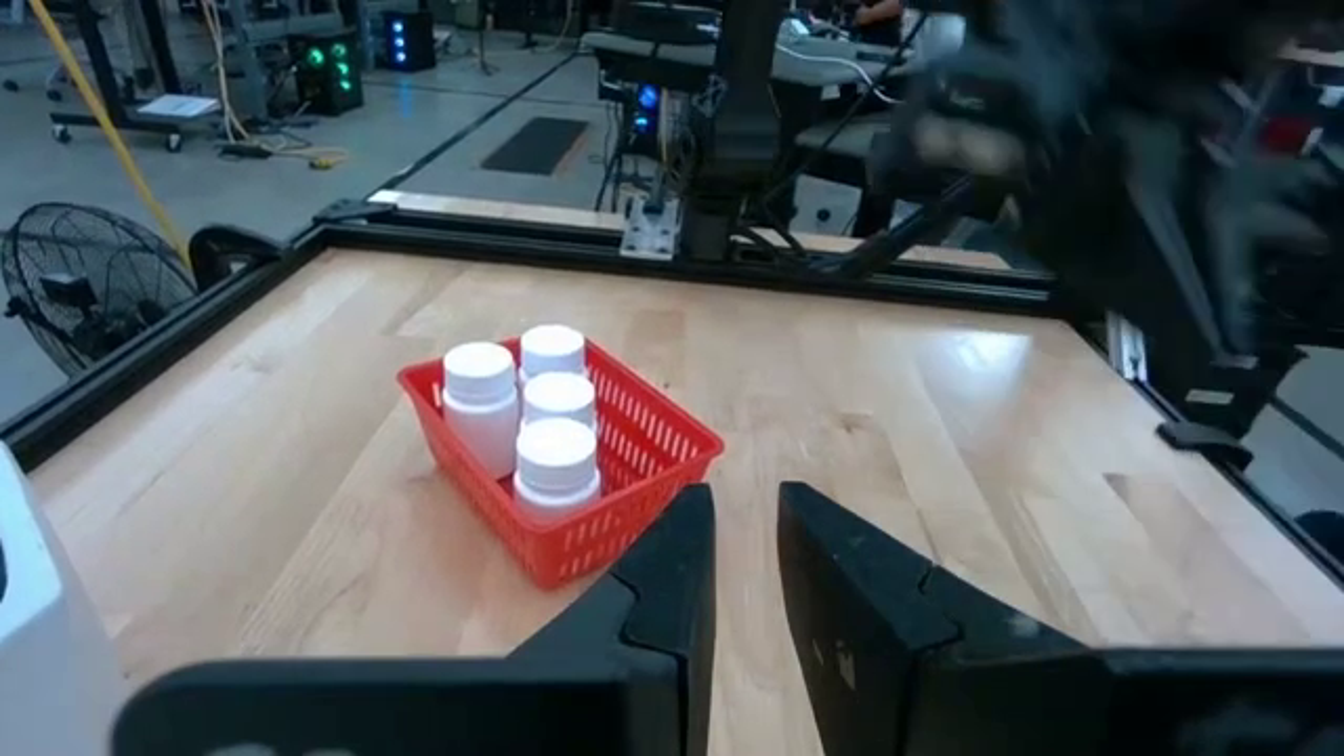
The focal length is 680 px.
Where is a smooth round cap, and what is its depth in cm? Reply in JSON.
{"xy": [553, 343], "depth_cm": 38.2}
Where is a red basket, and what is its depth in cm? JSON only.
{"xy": [660, 450], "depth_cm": 38.1}
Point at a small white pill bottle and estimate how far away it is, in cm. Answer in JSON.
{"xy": [477, 364], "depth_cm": 35.8}
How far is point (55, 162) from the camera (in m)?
3.052
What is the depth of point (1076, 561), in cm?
37.8
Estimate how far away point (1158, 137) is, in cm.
22.0
